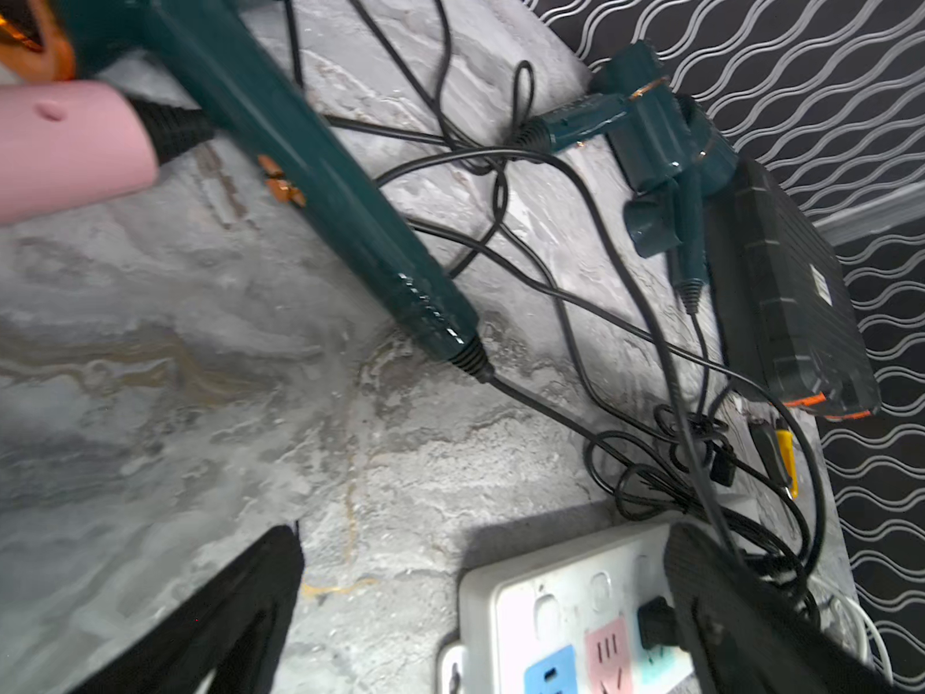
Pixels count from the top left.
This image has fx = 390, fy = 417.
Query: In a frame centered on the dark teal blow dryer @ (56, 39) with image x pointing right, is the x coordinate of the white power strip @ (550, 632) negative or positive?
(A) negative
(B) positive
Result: (B)
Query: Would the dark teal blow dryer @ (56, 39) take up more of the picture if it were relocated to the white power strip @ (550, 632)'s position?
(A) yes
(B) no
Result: (B)
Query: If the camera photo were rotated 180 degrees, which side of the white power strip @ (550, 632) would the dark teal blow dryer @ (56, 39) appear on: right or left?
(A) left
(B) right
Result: (B)
